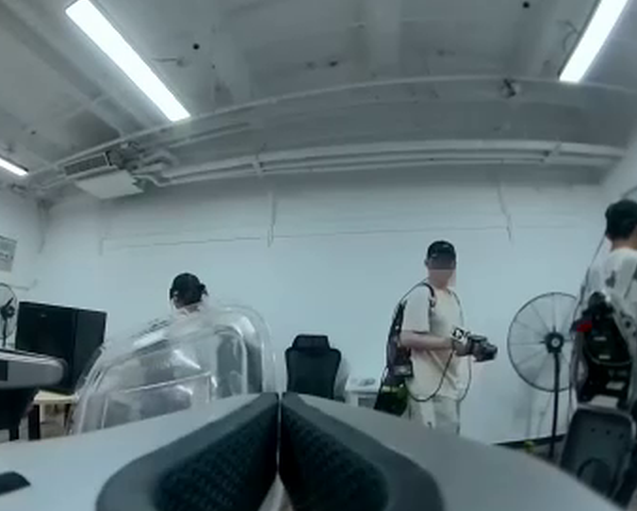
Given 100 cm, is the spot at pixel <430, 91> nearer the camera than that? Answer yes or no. No
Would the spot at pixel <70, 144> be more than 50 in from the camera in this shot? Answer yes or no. Yes
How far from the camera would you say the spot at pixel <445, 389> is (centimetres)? 148.2 cm
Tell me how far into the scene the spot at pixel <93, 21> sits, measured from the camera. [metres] 1.063 m
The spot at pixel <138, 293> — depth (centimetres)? 310.0 cm
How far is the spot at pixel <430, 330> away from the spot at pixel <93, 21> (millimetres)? 2640 mm
